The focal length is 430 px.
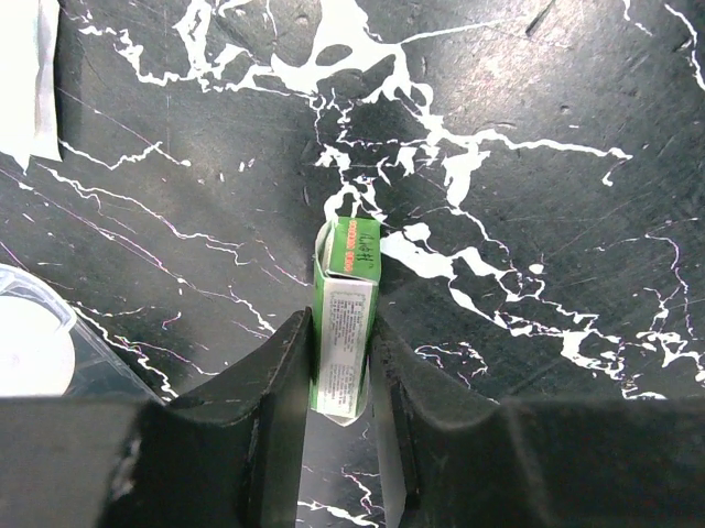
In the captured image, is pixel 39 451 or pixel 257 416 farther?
pixel 257 416

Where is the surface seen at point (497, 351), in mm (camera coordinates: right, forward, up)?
(60, 169, -33)

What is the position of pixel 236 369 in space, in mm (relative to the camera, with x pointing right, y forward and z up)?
(-24, 94, -22)

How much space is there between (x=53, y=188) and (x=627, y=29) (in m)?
0.17

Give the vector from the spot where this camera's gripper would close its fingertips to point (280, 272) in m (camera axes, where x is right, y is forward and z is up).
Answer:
(-0.021, 0.006, 0.017)

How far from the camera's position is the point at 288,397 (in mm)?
88

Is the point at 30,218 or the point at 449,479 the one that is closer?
the point at 449,479

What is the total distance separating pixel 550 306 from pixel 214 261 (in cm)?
12.2

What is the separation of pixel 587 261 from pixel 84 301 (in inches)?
7.41

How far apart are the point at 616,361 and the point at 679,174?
0.255ft

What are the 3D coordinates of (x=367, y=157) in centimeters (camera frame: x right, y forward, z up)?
(0.7, 12.9, 3.3)

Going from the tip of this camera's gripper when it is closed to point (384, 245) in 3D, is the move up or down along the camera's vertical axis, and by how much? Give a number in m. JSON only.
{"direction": "up", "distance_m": 0.026}

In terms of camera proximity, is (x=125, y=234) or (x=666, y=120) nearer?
(x=666, y=120)

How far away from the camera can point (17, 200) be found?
0.482 feet

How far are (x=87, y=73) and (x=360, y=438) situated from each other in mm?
182

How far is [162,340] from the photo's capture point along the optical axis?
18.1 cm

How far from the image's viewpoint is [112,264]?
6.29 inches

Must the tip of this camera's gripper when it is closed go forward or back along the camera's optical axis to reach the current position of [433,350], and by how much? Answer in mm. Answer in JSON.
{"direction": "forward", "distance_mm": 22}

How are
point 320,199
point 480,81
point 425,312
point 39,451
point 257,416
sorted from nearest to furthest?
point 39,451, point 257,416, point 480,81, point 320,199, point 425,312

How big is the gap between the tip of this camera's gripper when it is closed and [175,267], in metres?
0.06

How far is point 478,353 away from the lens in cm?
17.0

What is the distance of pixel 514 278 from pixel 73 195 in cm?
15.3

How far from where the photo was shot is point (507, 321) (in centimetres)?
16.0

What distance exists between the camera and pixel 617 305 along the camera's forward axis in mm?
152

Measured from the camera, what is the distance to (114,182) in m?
0.14

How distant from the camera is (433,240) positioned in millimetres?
143

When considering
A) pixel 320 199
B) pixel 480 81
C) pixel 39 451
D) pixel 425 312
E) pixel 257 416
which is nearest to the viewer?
pixel 39 451
